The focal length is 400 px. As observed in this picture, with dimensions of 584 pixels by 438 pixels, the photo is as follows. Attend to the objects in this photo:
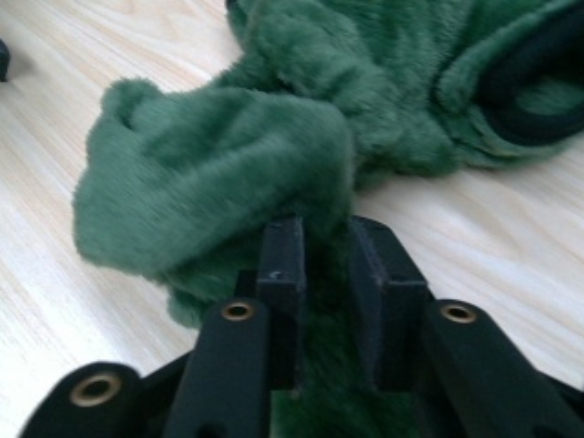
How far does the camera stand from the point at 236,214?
0.090 m

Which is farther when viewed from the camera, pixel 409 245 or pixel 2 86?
pixel 2 86

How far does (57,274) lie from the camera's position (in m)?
0.148

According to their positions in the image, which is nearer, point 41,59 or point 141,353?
point 141,353

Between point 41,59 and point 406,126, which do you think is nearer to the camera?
point 406,126

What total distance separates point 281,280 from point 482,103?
4.23 inches

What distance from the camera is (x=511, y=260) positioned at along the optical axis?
14.6 cm

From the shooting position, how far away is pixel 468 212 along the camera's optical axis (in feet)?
0.514

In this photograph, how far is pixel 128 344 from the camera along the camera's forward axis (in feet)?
0.441

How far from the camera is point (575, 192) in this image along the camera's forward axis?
6.30 inches

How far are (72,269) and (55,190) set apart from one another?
0.041 m

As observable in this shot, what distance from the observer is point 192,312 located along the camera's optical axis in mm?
109

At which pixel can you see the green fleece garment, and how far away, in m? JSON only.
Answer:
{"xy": [263, 156], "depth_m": 0.089}

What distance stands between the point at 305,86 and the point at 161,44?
0.409ft

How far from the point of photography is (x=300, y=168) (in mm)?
91

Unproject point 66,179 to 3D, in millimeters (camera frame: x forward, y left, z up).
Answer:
(171, 99, 17)

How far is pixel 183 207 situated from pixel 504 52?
0.110 m

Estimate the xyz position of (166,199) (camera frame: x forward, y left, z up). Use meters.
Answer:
(0.090, 0.028, 0.004)
